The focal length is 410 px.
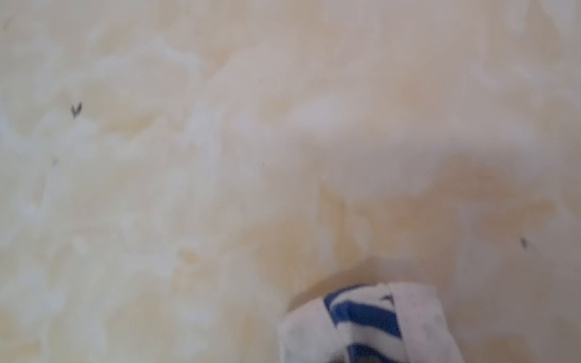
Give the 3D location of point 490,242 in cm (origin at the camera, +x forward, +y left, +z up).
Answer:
(10.1, -5.2, -1.5)

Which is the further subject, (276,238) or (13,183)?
(13,183)

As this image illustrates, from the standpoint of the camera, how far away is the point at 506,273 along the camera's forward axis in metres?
0.098

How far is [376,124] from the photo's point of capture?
0.117 metres

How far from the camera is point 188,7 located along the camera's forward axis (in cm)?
14.7

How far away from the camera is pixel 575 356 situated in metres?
0.090

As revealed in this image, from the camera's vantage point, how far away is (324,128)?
121 millimetres

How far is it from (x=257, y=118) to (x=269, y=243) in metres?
0.036

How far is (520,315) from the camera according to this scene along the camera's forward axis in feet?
0.311

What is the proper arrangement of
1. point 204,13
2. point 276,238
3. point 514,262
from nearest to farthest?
point 514,262, point 276,238, point 204,13

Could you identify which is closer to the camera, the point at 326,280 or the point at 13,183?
the point at 326,280

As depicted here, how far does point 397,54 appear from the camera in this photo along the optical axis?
120mm

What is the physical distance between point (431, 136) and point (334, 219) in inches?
1.38

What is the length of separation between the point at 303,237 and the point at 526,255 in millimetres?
59

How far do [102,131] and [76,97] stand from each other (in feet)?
0.057

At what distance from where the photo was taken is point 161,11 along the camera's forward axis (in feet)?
0.491

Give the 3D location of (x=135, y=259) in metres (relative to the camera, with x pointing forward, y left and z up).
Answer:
(0.129, 0.045, -0.021)

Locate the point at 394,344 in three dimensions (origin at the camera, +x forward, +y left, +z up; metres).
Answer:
(0.095, -0.025, -0.035)

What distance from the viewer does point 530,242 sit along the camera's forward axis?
0.098m

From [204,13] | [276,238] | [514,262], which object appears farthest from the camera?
[204,13]

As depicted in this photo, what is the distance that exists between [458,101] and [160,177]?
92 millimetres

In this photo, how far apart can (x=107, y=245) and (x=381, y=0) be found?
0.110 meters
